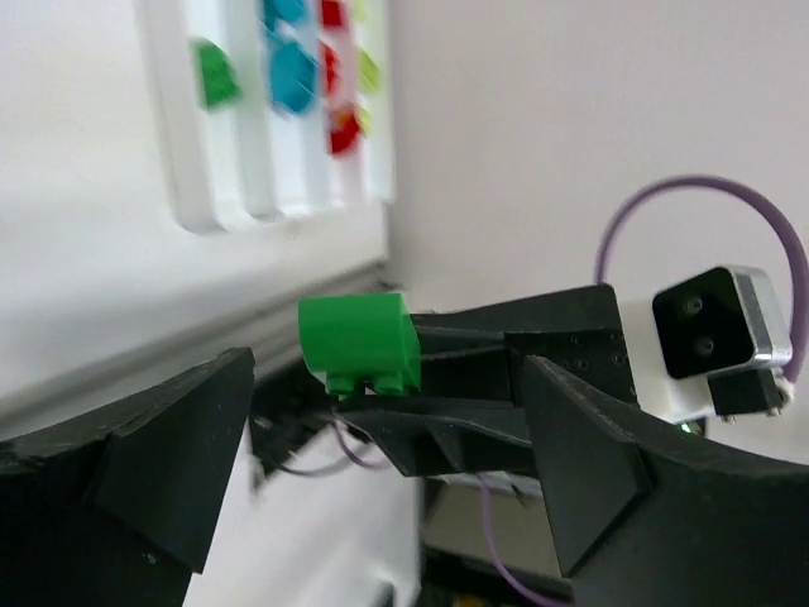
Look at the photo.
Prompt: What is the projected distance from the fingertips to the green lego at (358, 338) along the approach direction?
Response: 0.008 meters.

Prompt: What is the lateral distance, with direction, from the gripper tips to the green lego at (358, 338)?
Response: Left: 0.008 meters.

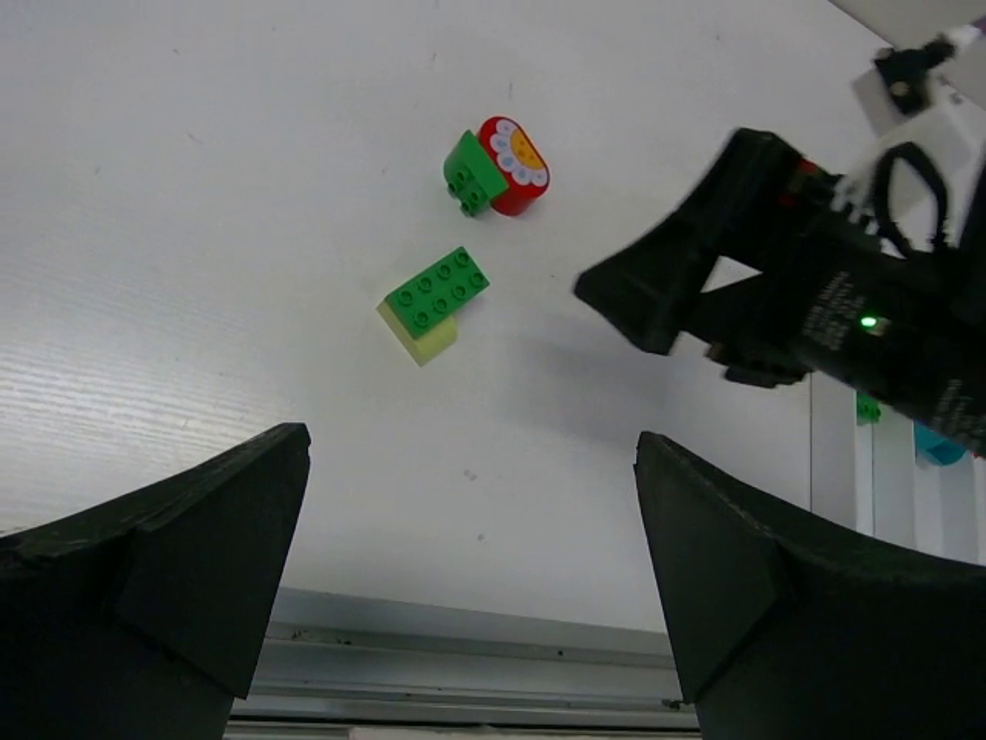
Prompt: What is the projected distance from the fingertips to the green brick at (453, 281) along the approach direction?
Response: 0.207 meters.

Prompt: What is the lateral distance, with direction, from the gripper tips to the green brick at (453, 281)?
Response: Left: 0.021 meters.

